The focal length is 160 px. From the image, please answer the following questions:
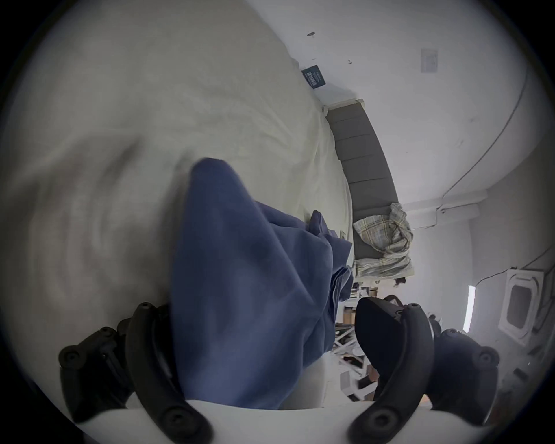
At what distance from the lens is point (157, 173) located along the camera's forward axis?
71 millimetres

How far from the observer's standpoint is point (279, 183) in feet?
0.664

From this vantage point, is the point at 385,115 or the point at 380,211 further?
the point at 385,115

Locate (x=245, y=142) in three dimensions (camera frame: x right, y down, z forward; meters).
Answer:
(-0.031, -0.078, 0.148)

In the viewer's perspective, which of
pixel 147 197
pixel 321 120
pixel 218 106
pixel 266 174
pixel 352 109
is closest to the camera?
pixel 147 197

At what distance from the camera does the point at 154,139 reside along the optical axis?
6.7 cm

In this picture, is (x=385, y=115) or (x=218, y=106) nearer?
(x=218, y=106)

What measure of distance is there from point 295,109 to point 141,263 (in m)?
0.396

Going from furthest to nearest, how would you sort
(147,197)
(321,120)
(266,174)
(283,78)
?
(321,120) > (283,78) > (266,174) > (147,197)

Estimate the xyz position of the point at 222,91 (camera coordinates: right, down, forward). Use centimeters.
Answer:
(-5.3, -12.6, 11.9)

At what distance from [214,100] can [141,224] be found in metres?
0.117

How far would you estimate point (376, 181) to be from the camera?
76.5 centimetres

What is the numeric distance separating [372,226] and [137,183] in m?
0.842

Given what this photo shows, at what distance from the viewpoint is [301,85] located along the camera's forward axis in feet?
1.594

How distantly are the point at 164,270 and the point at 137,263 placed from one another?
0.055ft

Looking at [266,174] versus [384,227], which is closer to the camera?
[266,174]

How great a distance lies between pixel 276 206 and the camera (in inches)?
7.40

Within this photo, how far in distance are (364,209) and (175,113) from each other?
2.841 ft

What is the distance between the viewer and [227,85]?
0.412ft

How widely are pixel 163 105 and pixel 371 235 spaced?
32.76 inches

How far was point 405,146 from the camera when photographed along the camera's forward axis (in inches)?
55.92

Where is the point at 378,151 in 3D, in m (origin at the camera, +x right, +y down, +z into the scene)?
(0.583, -0.408, 0.781)

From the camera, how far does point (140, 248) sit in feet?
0.209
